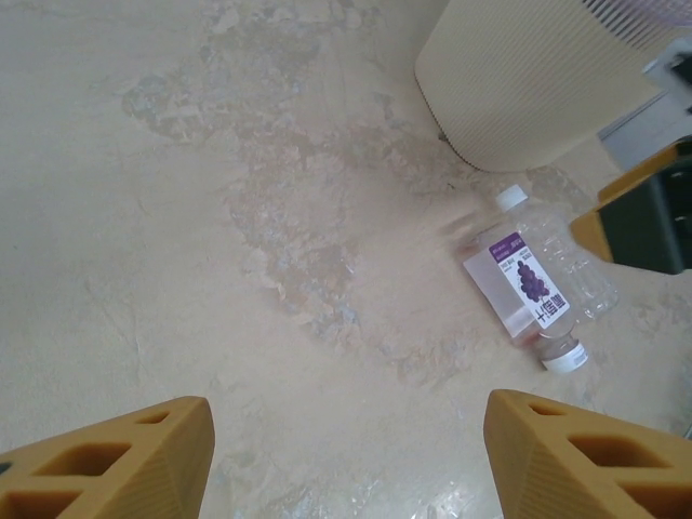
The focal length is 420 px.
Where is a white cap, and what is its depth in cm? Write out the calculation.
Location: (513, 197)
Edge pixels: (499, 205), (523, 190)
Size in pixels = sqrt((523 - 499)^2 + (205 - 190)^2) = 28 px
Real size ≈ 2.9 cm
Depth = focal length * real size / size in pixels = 420 * 2.9 / 28 = 43.5 cm
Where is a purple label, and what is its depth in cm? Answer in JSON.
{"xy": [503, 249], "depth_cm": 41.9}
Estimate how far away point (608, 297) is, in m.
0.425
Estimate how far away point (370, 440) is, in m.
0.331
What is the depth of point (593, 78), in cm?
37.9
